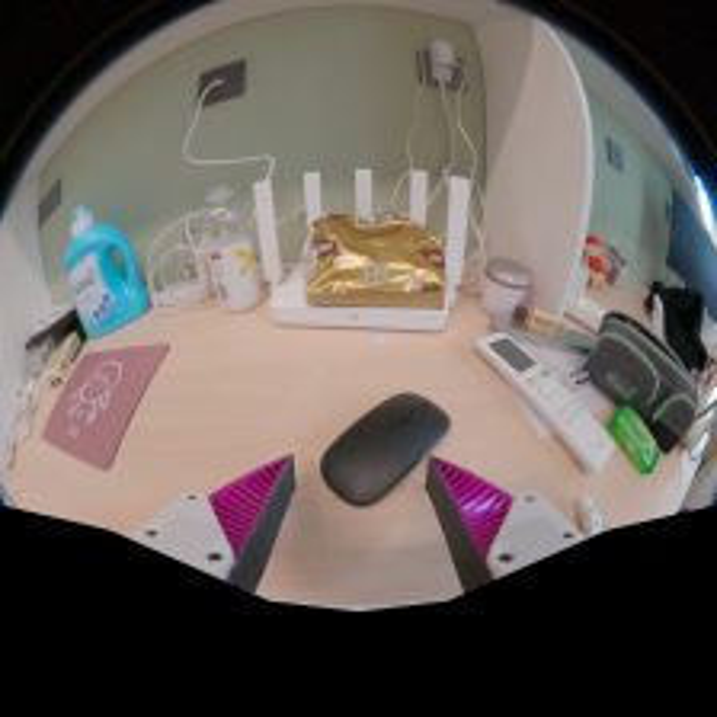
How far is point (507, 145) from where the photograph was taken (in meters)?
0.297

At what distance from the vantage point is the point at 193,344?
331 mm

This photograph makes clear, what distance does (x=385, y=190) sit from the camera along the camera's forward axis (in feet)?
1.359

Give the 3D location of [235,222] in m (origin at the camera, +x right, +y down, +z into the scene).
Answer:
(-0.162, -0.177, 0.310)

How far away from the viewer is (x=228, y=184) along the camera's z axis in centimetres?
37.0

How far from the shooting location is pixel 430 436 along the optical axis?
0.201m

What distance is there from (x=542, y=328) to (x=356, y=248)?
248 millimetres

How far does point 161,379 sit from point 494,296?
17.26 inches

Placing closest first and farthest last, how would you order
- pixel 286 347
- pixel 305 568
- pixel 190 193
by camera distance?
1. pixel 305 568
2. pixel 286 347
3. pixel 190 193

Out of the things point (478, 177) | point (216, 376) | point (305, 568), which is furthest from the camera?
point (478, 177)

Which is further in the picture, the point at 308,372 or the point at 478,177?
the point at 478,177

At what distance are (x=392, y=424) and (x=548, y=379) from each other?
6.86 inches

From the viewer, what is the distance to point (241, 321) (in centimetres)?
36.7

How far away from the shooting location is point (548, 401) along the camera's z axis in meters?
0.215

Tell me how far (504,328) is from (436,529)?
24.9 cm

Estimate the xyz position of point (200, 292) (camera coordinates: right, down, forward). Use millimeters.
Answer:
(-278, -113, 426)

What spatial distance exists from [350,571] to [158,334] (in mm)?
415

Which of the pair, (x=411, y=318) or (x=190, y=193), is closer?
(x=411, y=318)

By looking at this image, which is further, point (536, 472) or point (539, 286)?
point (539, 286)

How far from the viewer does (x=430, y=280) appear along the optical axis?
0.939 ft

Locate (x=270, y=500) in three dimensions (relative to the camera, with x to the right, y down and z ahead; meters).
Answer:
(-0.038, 0.061, 0.103)

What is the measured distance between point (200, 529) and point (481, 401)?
24.8 cm

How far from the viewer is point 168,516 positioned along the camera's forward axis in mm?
71
